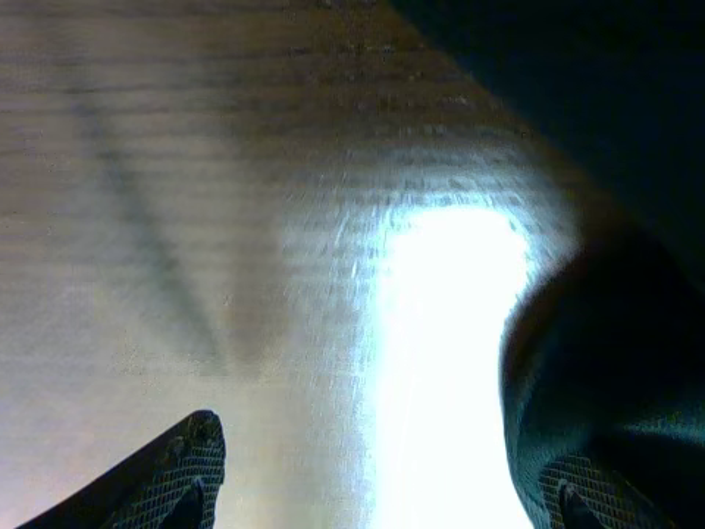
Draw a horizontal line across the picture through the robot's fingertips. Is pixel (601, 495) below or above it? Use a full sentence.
Pixel (601, 495) appears below the robot's fingertips in the picture.
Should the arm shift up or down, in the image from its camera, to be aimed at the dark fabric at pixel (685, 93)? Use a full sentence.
Pointing the TCP at the dark fabric means moving it in the image up.
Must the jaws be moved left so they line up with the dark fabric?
No.
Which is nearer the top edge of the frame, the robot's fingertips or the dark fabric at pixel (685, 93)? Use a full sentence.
The dark fabric at pixel (685, 93) is nearer the top of the frame than the robot's fingertips.
